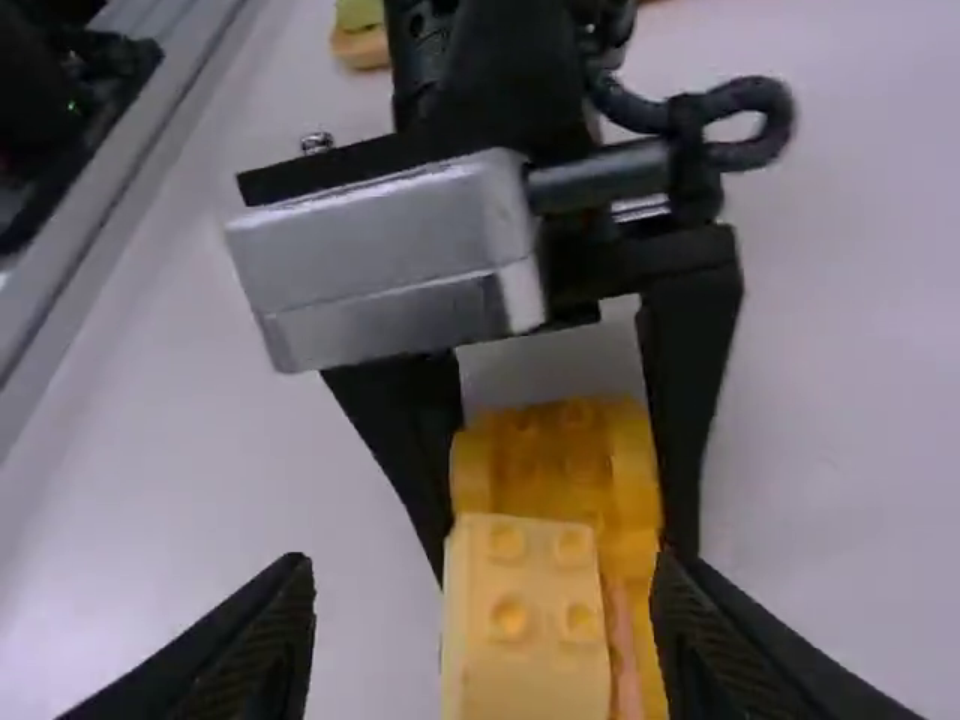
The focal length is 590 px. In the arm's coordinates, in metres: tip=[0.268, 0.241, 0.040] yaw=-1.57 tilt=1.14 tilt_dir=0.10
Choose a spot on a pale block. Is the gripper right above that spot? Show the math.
Pale block: pixel (525, 615)
Where the gripper would land: (522, 635)
Error right in the picture ≈ 0.001 m
Error up in the picture ≈ 0.005 m
Picture right, in the arm's axes = (cos(yaw), sin(yaw)) = (cos(-1.57), sin(-1.57)) = (0.001, -1.000)
Picture up, in the arm's axes = (-sin(yaw), cos(yaw)) = (1.000, 0.001)
Move = error right × picture right + error up × picture up = 0.001 × (0.001, -1.000) + 0.005 × (1.000, 0.001) = (0.005, -0.001) m
New position = tip + move = (0.268, 0.241) + (0.005, -0.001) = (0.273, 0.240) m
Distance to move = √(0.005² + (-0.001)²) = 0.005 m
Lined up (within 0.02 m)? 0.005 < 0.02, so yes
